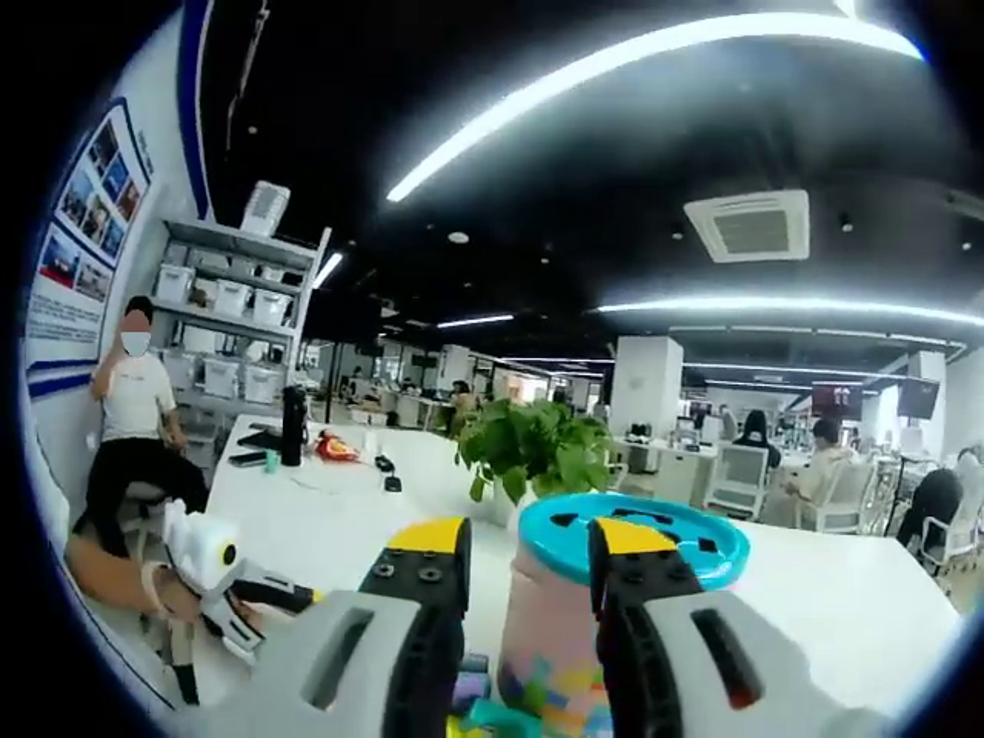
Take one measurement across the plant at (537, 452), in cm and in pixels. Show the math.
Physical size: about 32.3 cm
Endpoints: (457, 452), (606, 452)
Apparent size = 606 - 457 = 149 px
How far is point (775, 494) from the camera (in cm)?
204.6
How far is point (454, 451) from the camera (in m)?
1.478
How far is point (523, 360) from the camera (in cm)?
598.1
